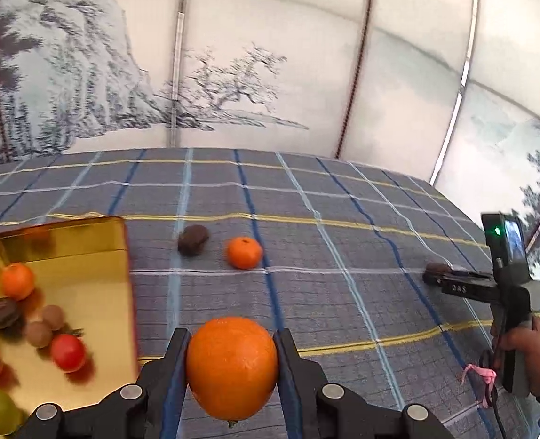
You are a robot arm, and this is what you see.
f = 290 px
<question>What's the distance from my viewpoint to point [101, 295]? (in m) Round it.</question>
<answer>0.25</answer>
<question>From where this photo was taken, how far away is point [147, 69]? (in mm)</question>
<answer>618</answer>
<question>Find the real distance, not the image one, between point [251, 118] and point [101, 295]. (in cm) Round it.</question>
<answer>64</answer>
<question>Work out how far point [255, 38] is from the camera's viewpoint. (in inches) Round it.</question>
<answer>26</answer>
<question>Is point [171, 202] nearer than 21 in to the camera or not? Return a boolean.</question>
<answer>true</answer>
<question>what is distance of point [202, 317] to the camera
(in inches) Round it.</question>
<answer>10</answer>
